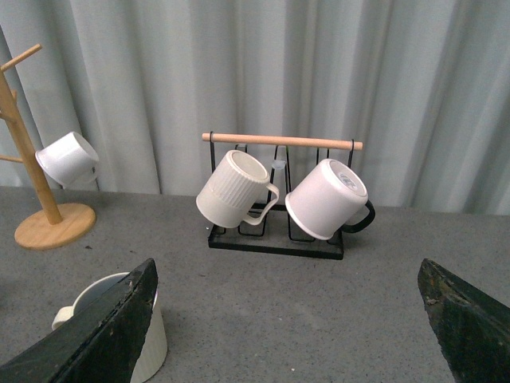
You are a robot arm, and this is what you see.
Q: how far are the fingertips from the cup at (240, 179)?
A) 135 cm
B) 35 cm
C) 69 cm
Answer: B) 35 cm
